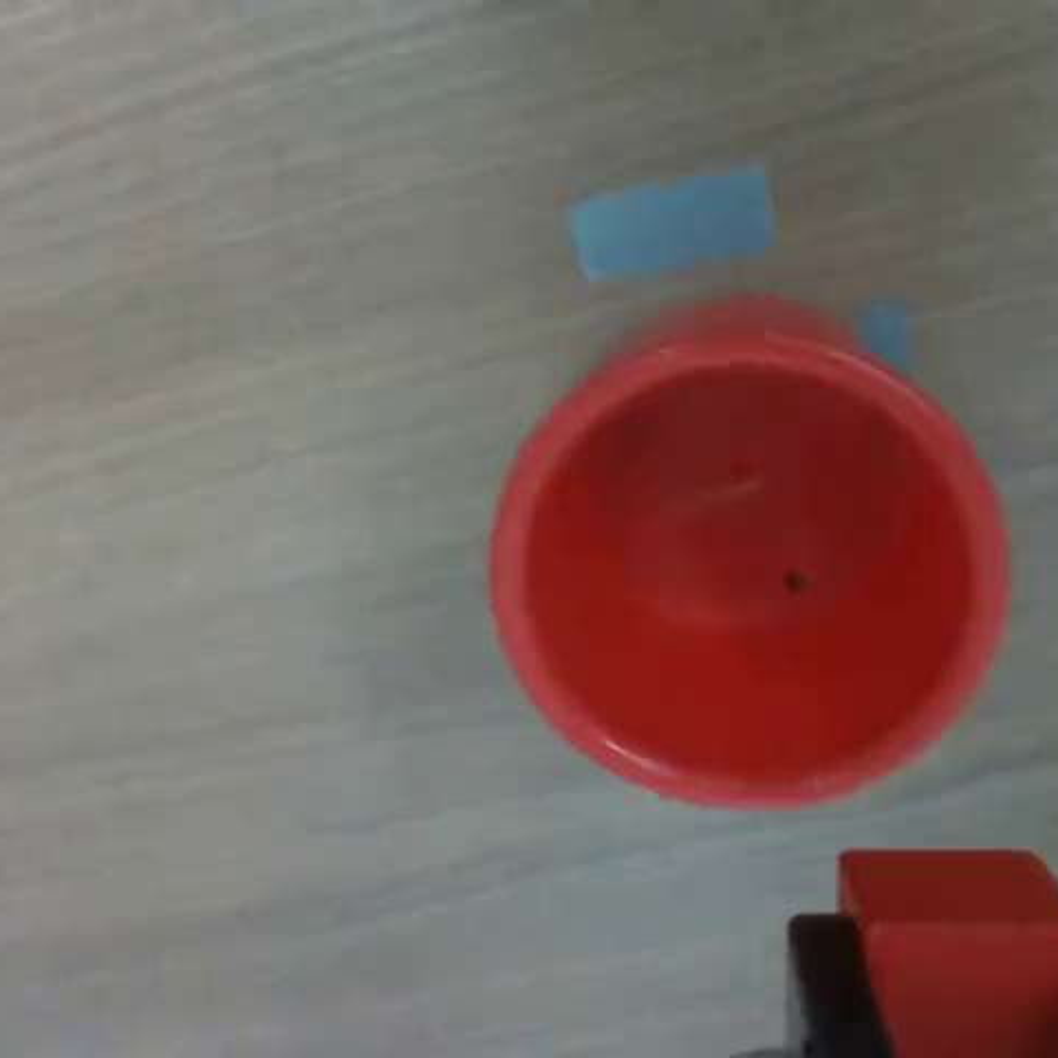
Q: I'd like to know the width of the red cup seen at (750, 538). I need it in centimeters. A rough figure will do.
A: 9 centimeters
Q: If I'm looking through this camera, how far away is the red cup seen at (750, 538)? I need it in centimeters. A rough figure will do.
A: 32 centimeters
